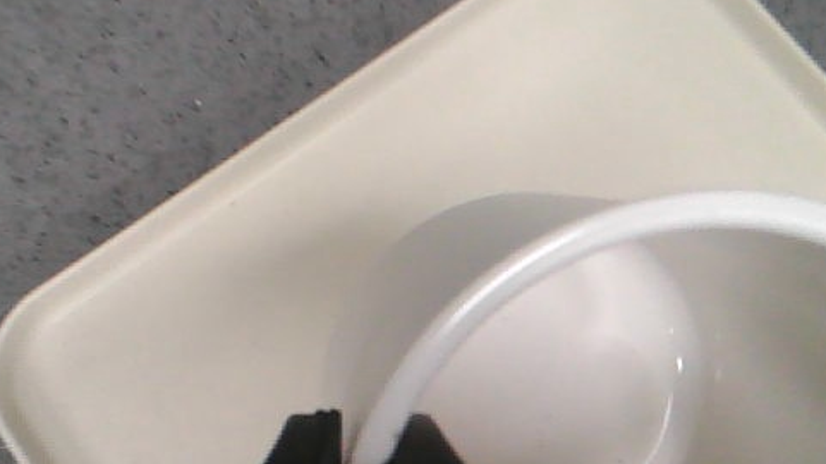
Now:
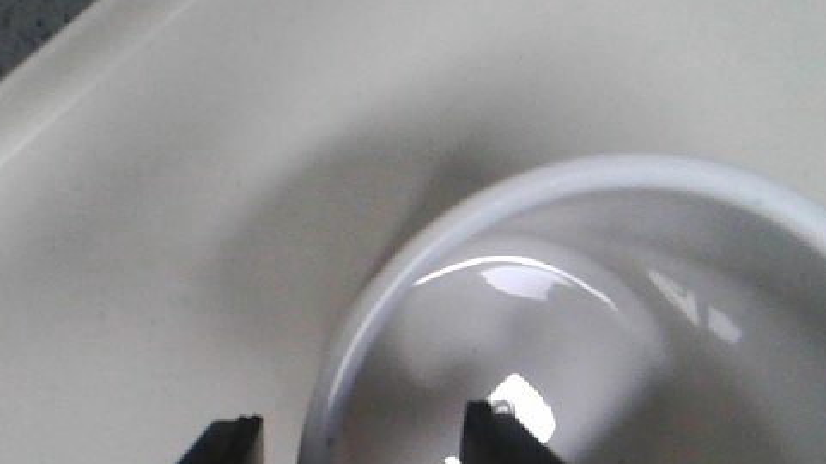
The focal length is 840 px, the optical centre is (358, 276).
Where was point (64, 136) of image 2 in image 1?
[281, 181]
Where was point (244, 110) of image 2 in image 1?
[395, 174]
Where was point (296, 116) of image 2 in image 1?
[427, 179]
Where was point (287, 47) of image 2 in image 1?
[425, 137]
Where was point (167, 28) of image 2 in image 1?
[351, 121]
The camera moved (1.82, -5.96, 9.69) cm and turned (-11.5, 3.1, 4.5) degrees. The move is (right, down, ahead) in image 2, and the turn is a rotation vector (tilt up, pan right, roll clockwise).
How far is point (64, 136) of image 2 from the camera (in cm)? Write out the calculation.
Same point in image 1: (281, 181)
Lens distortion: small
Corrected for the turn = (281, 181) rotated by (11.5, -3.1, -4.5) degrees = (216, 11)
Disparity in x = 216 - 64 = 152 px
Pixels from centre = 216 - 358 = -142 px
Depth = (focal length * move right - pixels from centre * move ahead) / disparity = (840 * 1.82 - (-142) * 9.69) / 152 = (1528.8 - (-1375.98)) / 152 = 2904.78 / 152 = 19.1 cm
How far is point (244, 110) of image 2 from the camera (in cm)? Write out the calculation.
Same point in image 1: (395, 174)
Lens distortion: small
Corrected for the turn = (395, 174) rotated by (11.5, -3.1, -4.5) degrees = (335, -4)
Disparity in y = -4 - 110 = -114 px
Pixels from centre = -4 - 276 = -280 px
Depth = (focal length * move down - pixels from centre * move ahead) / disparity = (840 * (-5.96) - (-280) * 9.69) / (-114) = (-5006.4 - (-2713.2)) / (-114) = -2293.2 / (-114) = 20.1 cm
